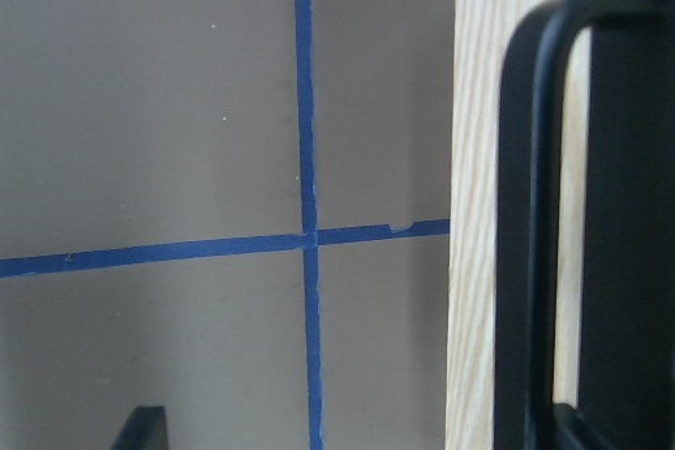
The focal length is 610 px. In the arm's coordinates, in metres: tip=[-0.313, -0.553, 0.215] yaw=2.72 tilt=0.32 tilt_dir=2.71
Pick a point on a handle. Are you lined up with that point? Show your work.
Handle: pixel (529, 288)
Where the gripper would land: (219, 270)
Gap right in the picture ≈ 0.025 m
Gap up in the picture ≈ 0.041 m, after correcting for the viewing angle (in raw pixels, the point is below the landing spot)
Picture right, in the arm's axes = (cos(yaw), sin(yaw)) = (cos(2.72), sin(2.72)) = (-0.912, 0.409)
Picture up, in the arm's axes = (-sin(yaw), cos(yaw)) = (-0.409, -0.912)
Move = gap right × picture right + gap up × picture up = 0.025 × (-0.912, 0.409) + 0.041 × (-0.409, -0.912) = (-0.040, -0.027) m
New position = tip + move = (-0.313, -0.553) + (-0.040, -0.027) = (-0.353, -0.580) m
Distance to move = √((-0.040)² + (-0.027)²) = 0.048 m
Lined up (within 0.02 m)? 0.048 ≥ 0.02, so no
